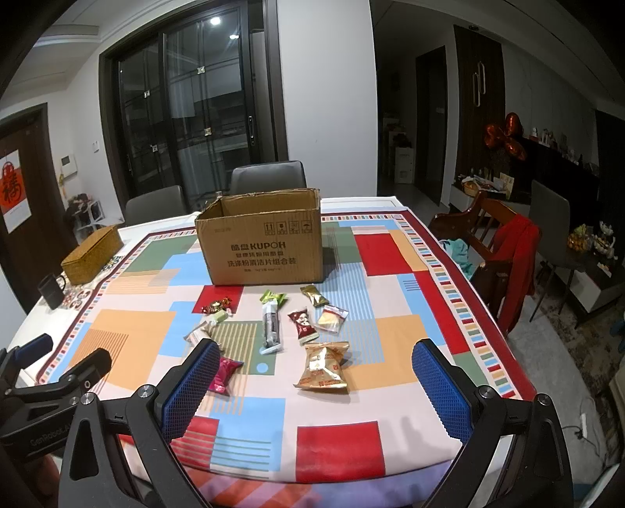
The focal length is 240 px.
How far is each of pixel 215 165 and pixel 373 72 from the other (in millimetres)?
1299

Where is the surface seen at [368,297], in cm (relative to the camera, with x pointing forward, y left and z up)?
(43.5, -9.6, -5.1)

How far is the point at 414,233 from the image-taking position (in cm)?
62.5

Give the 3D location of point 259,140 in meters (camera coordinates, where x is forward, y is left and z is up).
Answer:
(1.474, 0.390, 0.898)

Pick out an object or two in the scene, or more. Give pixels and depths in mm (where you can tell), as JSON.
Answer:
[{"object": "wooden chair", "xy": [482, 223]}, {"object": "red garment", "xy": [517, 258], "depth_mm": 527}, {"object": "pink snack packet", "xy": [224, 375], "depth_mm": 296}]

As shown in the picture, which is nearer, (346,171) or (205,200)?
(346,171)

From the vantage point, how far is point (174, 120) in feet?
4.39

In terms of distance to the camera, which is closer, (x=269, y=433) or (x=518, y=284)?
(x=269, y=433)

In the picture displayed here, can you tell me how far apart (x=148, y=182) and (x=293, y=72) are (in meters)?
1.50

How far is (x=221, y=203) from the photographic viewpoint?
0.52 m

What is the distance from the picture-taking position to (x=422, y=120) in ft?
8.96

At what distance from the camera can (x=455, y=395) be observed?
0.213 feet

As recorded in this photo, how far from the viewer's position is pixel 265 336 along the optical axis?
35.3 centimetres

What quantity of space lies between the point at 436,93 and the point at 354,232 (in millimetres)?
2956

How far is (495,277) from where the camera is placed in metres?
0.56

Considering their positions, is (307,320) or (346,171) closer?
(307,320)

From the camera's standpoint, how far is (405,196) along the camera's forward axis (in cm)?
301.3

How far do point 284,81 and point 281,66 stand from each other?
116mm
